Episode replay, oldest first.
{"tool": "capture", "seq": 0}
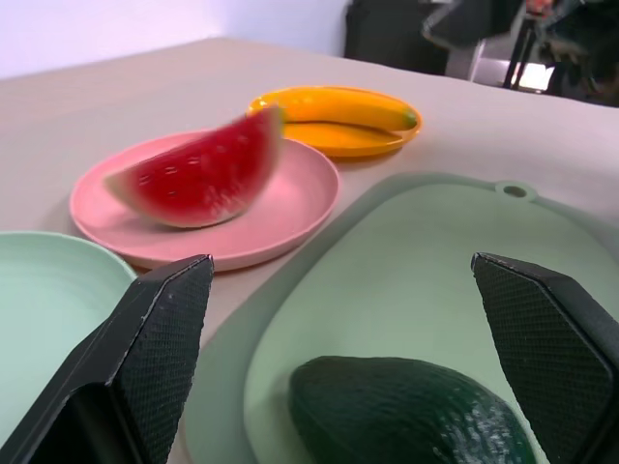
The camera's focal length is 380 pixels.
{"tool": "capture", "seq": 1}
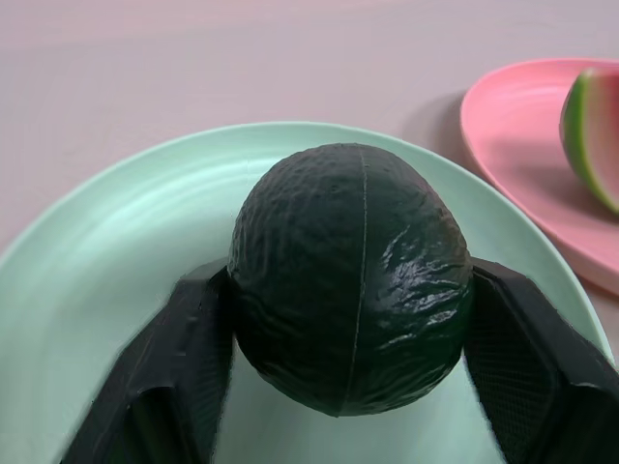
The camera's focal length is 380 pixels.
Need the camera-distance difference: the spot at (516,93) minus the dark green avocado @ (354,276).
~18.2 cm.
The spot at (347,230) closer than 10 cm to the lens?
Yes.
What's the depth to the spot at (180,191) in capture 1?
~18.5 cm.
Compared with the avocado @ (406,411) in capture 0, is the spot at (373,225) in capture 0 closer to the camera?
No.
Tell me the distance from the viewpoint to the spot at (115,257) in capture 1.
~16.3 cm.
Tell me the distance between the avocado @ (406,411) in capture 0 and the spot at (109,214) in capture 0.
~25.1 cm.
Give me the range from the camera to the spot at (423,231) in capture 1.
~7.5 cm.
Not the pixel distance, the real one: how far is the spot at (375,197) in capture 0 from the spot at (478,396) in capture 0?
~23.0 cm.
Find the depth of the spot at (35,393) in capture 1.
~12.3 cm.
